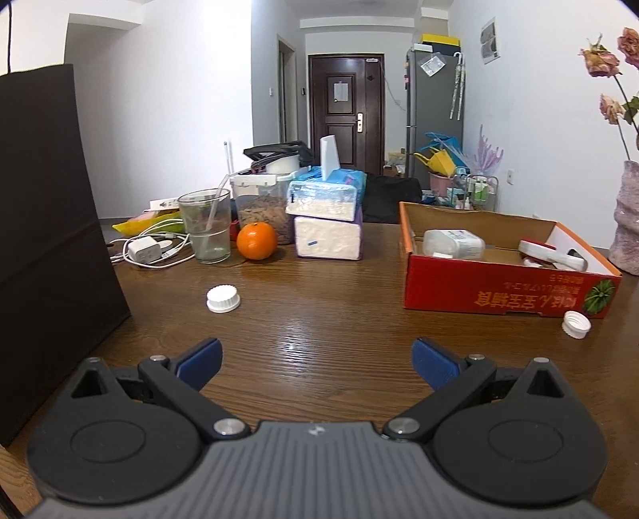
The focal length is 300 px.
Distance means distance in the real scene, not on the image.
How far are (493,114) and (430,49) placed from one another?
1.13 metres

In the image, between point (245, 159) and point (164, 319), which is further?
point (245, 159)

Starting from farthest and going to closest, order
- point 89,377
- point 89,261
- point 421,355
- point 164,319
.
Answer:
point 164,319
point 89,261
point 421,355
point 89,377

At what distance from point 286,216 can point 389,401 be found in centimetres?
36.1

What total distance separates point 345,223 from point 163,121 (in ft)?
10.09

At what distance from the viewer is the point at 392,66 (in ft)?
12.37

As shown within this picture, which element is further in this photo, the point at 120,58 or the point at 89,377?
the point at 120,58

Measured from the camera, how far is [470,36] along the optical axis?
73.36 inches

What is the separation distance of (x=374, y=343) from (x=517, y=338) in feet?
0.57

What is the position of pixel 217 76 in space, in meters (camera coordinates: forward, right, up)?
(2.297, -0.958, 1.798)

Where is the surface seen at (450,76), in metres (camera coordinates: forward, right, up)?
(2.337, 1.322, 1.899)

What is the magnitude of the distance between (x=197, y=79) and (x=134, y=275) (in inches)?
109.15

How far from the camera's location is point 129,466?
3.9cm

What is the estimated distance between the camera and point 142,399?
8.1 centimetres

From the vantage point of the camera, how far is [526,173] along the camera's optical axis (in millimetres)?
1370

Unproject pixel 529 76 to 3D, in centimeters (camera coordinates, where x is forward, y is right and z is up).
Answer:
(112.4, 121.2, 109.1)

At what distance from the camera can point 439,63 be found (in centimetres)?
229.0

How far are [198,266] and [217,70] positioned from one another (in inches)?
106.34

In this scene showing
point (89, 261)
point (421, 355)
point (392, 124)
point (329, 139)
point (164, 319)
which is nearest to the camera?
point (421, 355)

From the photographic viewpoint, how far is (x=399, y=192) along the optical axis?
1672mm

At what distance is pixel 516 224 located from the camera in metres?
0.47

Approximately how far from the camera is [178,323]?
12.87 inches

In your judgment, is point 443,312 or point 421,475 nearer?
point 421,475
